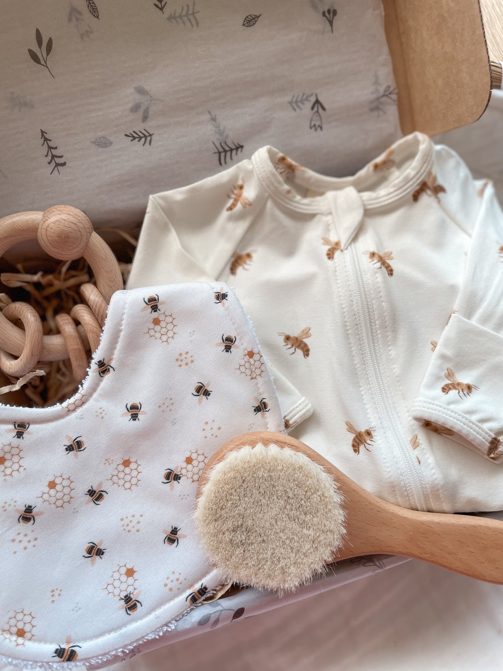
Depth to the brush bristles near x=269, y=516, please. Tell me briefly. I'd estimate 21.8 cm.
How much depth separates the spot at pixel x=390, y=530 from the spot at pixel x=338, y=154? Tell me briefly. The spot at pixel x=338, y=154 is 6.7 cm farther back.
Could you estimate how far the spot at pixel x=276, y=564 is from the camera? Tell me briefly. I'd estimate 21.9 cm.
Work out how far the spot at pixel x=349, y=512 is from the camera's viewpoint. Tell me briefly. Roughly 23.1 cm.
